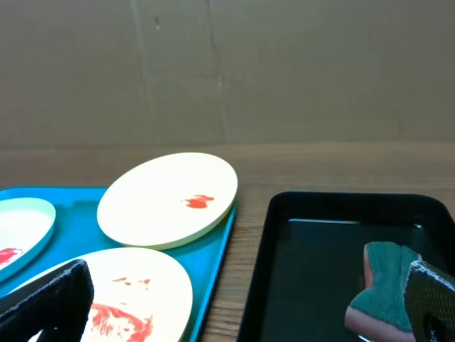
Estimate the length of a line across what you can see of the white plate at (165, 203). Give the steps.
Physical size ~ 18.3 cm
Opposite edges: (99, 224), (236, 179)
Apparent size = sqrt((236 - 99)**2 + (224 - 179)**2) = 144 px
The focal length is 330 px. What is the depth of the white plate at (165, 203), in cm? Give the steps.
Distance from the camera = focal length * physical size / apparent size = 330 * 18.3 / 144 = 41.9 cm
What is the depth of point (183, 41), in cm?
58.3
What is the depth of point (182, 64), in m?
0.600
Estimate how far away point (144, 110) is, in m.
0.654
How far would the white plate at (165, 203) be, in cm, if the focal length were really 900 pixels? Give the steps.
Distance from the camera = focal length * physical size / apparent size = 900 * 18.3 / 144 = 114.4 cm
